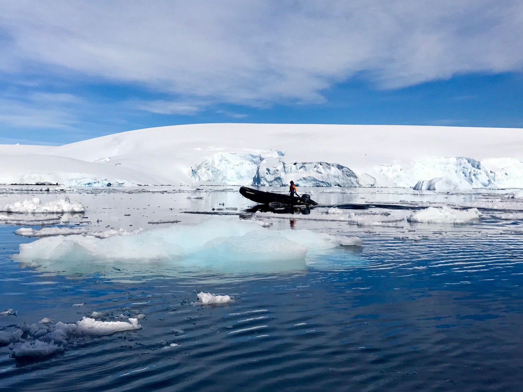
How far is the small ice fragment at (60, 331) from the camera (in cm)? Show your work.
Edges: (47, 333), (74, 333)
Physical span ≈ 32.9 cm
Span in the image = 74 - 47 = 27 px
Focal length ≈ 460 px
Depth = focal length × physical span / span in the image = 460 × 32.9 / 27 = 560.5 cm
